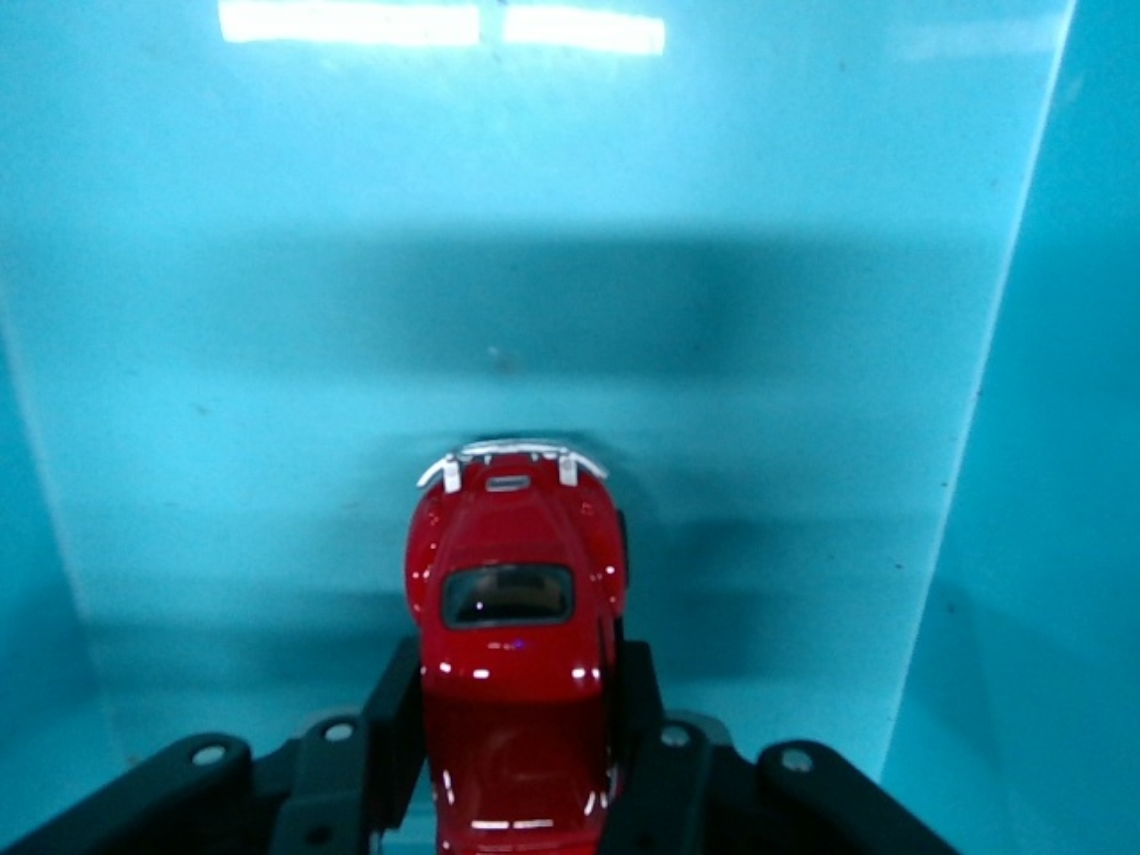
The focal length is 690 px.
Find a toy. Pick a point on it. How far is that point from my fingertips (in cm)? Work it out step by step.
Where the fingertips would meet: pixel (529, 681), depth ≈ 16.4 cm
Toy: pixel (513, 588), depth ≈ 12.7 cm
Ahead = object depth − fingertip depth = 12.7 − 16.4 = -3.7 cm
Right of the fingertips ≈ 0.0 cm
Down from the fingertips ≈ -3.1 cm
Straight-line distance = √(ahead² + right² + down²) = √((-3.7)² + 0.0² + (-3.1)²) = 4.8 cm
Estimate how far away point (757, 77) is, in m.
0.134
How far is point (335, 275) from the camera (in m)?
0.146
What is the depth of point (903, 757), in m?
0.186
